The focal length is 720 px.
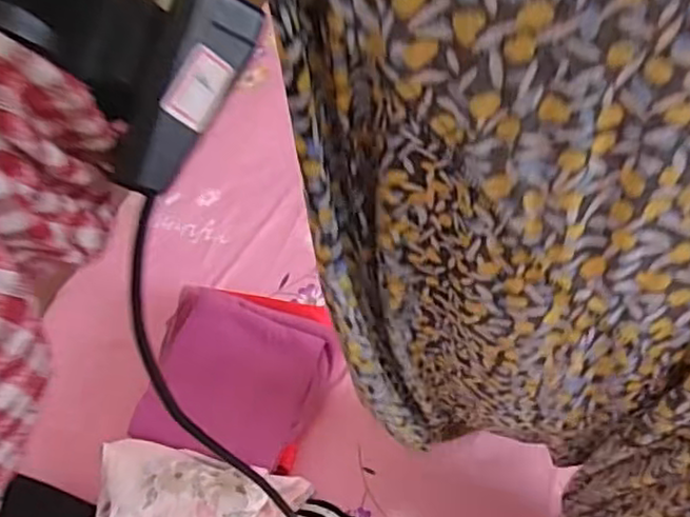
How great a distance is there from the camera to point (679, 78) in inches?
12.02

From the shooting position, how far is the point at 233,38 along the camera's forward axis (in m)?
0.236

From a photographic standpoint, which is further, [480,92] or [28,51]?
[480,92]

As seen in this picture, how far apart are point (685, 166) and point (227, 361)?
666mm

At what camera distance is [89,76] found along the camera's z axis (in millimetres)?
219

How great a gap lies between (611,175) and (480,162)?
0.068 m

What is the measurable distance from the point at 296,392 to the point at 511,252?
533 mm

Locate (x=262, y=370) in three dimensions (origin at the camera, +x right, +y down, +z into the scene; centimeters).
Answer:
(-9.9, 14.0, 90.6)

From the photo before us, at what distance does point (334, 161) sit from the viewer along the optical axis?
0.462 metres

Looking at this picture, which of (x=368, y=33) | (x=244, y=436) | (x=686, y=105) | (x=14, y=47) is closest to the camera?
(x=14, y=47)

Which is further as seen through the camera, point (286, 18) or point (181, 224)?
point (181, 224)

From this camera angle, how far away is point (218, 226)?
3.698 ft

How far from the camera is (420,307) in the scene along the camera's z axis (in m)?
0.558

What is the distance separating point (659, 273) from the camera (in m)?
0.405

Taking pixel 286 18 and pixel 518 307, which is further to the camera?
pixel 518 307

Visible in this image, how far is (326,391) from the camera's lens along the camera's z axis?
907 mm

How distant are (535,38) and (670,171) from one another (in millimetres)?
100

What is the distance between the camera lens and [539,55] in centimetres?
31.9

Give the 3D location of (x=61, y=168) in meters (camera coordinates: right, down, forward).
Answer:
(-0.078, -0.025, 0.210)

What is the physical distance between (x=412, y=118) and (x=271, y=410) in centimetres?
59.4

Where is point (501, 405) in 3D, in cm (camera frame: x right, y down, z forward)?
(13.4, 12.5, 59.3)

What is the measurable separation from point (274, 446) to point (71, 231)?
0.685 metres

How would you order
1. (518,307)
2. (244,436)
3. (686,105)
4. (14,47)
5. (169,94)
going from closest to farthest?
(14,47), (169,94), (686,105), (518,307), (244,436)
